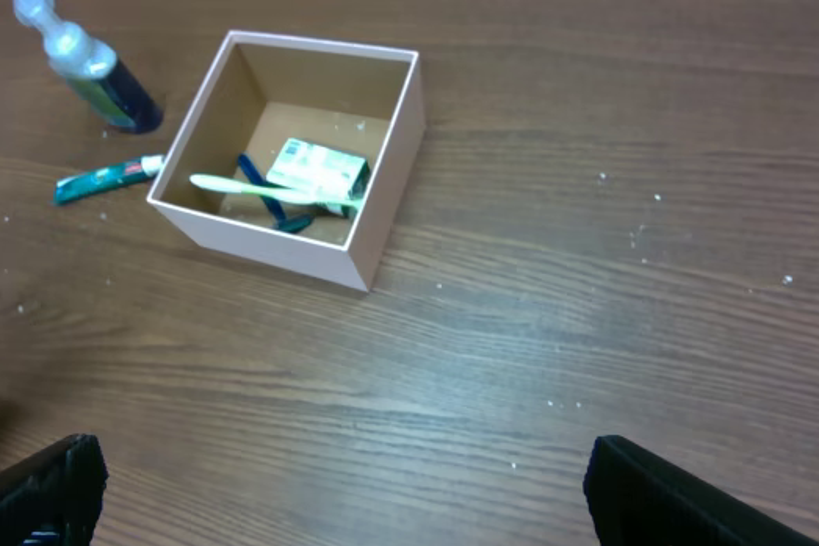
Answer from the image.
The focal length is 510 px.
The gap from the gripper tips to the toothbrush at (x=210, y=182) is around 0.41 m.
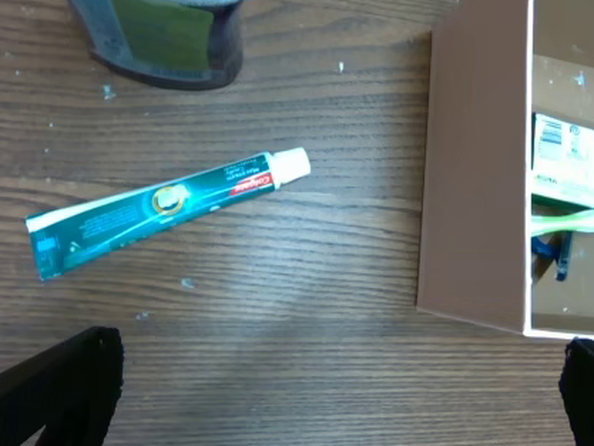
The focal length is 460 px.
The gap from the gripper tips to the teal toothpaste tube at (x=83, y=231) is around 0.19 m.
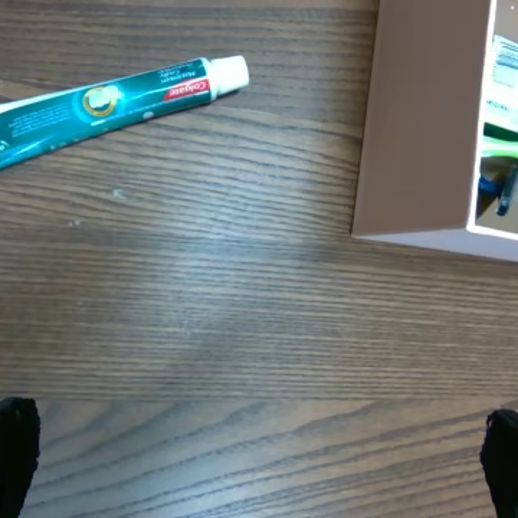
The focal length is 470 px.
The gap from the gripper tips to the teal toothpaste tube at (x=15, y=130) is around 0.20 m.
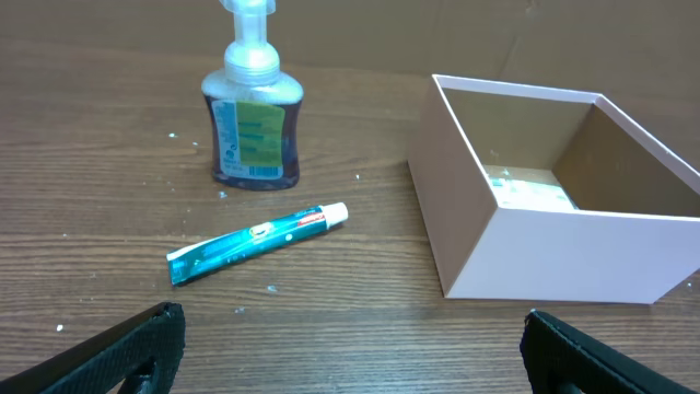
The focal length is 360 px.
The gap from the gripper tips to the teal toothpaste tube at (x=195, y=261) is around 0.20 m.
